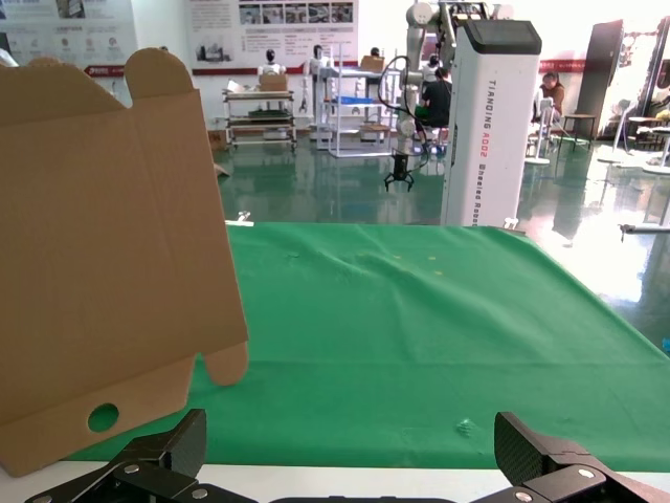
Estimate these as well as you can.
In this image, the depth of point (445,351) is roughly 0.433 meters.
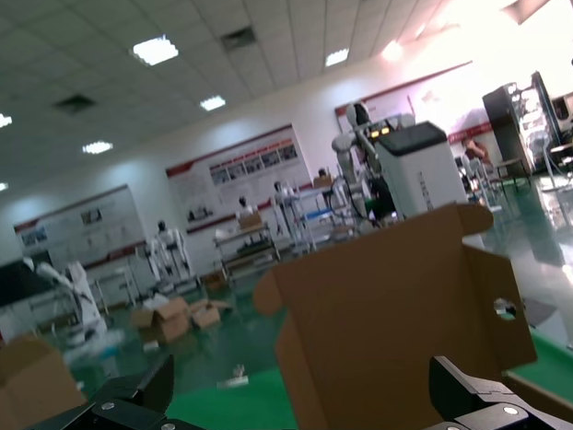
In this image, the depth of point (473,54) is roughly 5.159 meters.
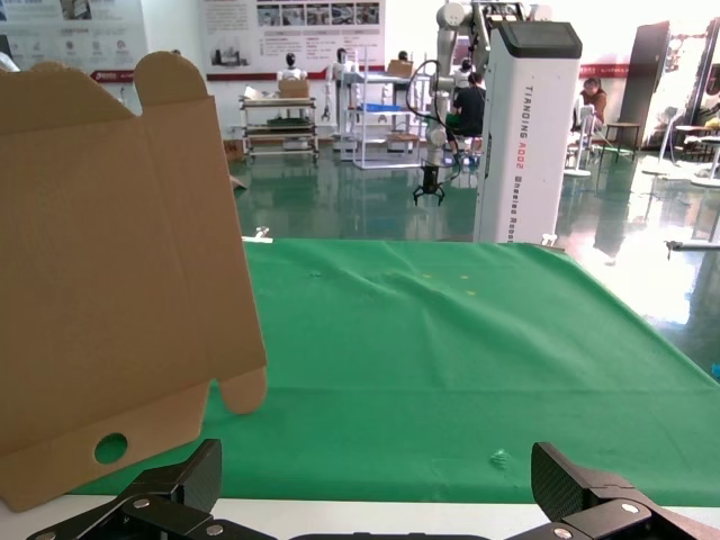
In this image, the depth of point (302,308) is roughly 0.559 meters.
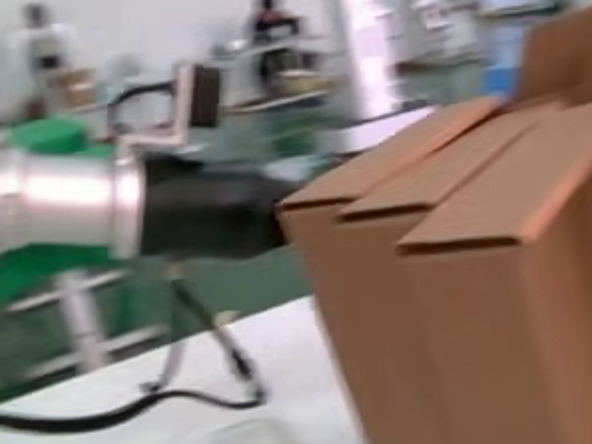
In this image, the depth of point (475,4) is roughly 4.822 meters.
